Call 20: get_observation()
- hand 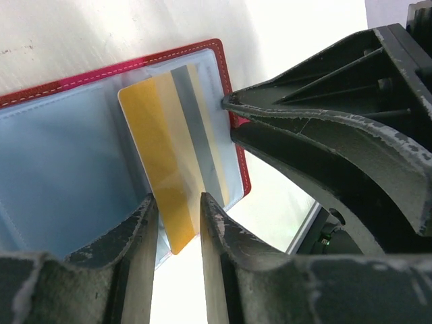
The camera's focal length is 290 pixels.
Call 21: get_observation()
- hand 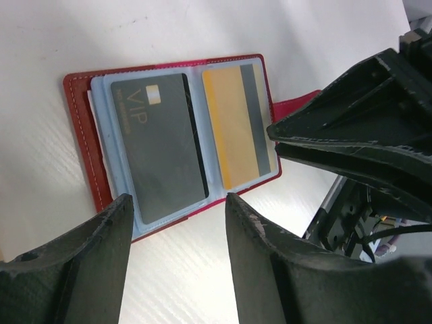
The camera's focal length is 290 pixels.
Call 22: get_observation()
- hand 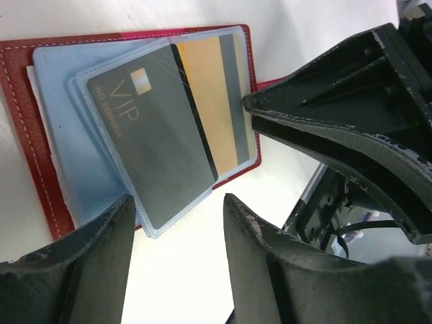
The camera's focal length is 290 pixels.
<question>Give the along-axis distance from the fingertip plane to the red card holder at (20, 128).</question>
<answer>0.4 inches</answer>
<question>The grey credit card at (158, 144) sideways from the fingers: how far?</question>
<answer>0.4 inches left</answer>
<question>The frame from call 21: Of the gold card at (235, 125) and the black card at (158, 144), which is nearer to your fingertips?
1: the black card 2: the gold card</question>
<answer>1</answer>
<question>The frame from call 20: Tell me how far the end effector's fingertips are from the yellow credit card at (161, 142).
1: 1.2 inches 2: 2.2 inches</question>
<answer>1</answer>
